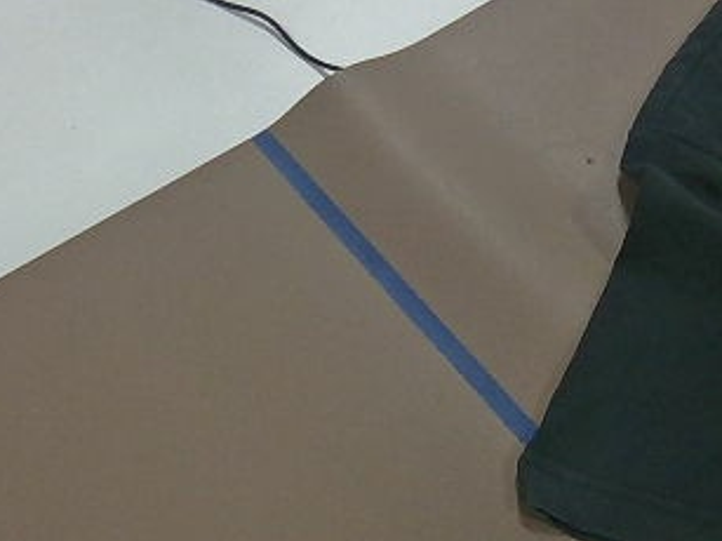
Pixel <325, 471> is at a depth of 45.7 centimetres.
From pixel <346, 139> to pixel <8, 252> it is 22.9 centimetres.
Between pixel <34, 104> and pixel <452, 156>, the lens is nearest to pixel <452, 156>.
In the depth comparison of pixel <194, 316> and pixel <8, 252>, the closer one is pixel <194, 316>.
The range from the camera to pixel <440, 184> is 53.5 centimetres.
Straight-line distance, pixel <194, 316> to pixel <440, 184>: 13.5 centimetres.
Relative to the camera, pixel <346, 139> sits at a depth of 55.2 centimetres.
